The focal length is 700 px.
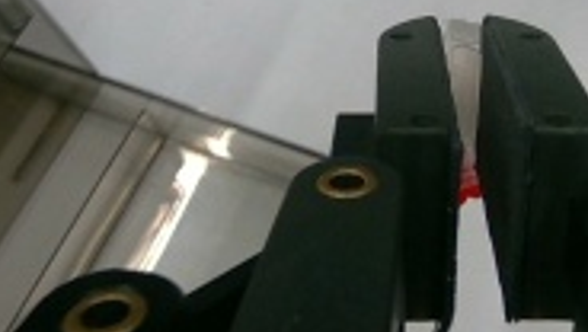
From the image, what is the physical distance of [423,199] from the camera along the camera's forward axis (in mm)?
83

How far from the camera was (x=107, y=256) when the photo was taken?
200mm

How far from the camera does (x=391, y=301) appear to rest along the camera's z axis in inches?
2.41

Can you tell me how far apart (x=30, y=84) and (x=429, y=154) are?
0.174 meters

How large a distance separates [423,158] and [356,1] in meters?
0.147

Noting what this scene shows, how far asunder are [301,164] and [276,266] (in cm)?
13.3

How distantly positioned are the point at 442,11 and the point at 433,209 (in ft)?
0.467

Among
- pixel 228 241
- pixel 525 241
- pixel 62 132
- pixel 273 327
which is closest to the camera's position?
pixel 273 327

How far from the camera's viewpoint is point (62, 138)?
0.712 ft

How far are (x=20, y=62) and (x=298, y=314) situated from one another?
0.504 ft

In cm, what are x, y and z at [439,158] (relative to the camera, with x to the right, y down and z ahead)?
(1.7, -0.1, 8.2)

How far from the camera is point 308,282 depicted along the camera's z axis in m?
0.064

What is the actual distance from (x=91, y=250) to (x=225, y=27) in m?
0.078

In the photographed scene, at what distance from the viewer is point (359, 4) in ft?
0.718

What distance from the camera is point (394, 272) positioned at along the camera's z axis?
6.4 cm

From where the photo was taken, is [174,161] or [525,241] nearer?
[525,241]

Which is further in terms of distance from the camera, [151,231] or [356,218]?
[151,231]

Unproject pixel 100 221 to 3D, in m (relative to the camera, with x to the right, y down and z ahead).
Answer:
(-0.052, 0.015, 0.205)

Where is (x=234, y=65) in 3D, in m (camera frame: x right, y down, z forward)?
(-0.017, -0.031, 0.218)

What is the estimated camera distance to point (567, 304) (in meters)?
0.084

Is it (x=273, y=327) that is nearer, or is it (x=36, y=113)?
(x=273, y=327)

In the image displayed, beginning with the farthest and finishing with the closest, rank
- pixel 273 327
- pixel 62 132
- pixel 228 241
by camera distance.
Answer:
pixel 62 132
pixel 228 241
pixel 273 327

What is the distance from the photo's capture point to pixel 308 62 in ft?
0.701
